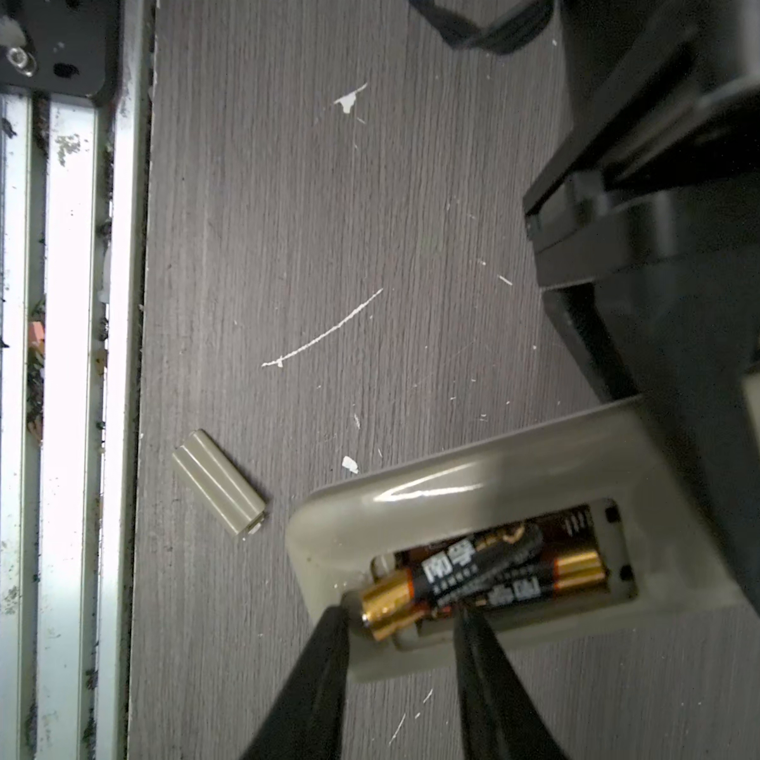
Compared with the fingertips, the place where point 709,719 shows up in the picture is lower.
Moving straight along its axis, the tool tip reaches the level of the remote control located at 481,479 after 1.2 centimeters.
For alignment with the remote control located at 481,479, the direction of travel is right.
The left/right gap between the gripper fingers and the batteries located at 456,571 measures 1.2 centimeters right.
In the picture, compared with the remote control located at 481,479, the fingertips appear lower.
